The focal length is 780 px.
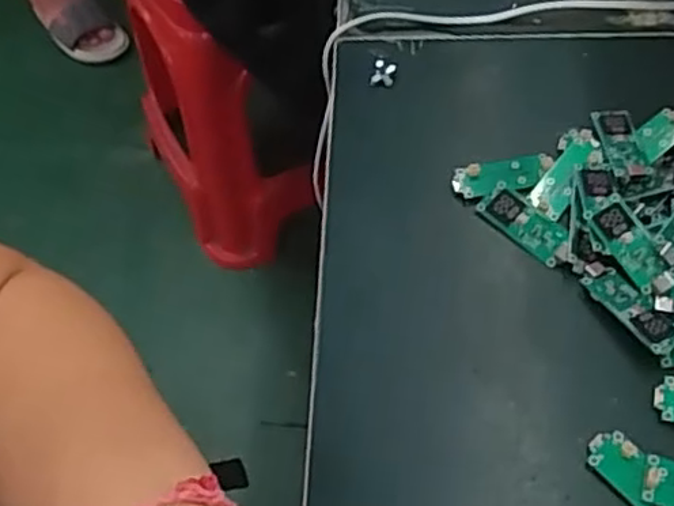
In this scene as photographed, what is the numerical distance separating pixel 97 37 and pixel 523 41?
51.32 inches

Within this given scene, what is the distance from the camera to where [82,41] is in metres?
1.572

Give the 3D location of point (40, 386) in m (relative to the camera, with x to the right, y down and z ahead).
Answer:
(-0.098, 0.044, 0.263)

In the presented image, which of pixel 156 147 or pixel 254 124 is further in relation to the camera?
pixel 156 147

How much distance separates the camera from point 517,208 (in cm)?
37.0

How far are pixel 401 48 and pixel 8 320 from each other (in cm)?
26.6

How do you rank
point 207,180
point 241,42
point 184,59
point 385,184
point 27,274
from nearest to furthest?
point 27,274 < point 385,184 < point 241,42 < point 184,59 < point 207,180

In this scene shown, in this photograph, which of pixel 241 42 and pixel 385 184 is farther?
pixel 241 42

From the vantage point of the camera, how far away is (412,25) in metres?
0.453

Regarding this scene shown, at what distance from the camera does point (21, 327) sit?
11.32 inches

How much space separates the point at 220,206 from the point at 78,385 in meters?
0.993

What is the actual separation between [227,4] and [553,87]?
0.573 meters

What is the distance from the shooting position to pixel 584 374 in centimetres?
32.3

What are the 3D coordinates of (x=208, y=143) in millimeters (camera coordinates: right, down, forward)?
(-191, -164, 1184)

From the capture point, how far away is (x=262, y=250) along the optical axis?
126.8 centimetres

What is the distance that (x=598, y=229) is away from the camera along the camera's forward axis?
354mm

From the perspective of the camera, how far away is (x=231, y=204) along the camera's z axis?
1.237 m

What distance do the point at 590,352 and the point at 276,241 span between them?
947 mm

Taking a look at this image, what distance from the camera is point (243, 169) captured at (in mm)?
1195

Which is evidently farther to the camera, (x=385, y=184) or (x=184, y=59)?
(x=184, y=59)

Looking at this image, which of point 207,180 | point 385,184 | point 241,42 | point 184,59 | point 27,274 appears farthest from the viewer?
point 207,180

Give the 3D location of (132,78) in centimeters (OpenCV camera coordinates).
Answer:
(-44.3, -37.9, 172.8)

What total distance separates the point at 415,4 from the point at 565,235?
18.2 cm
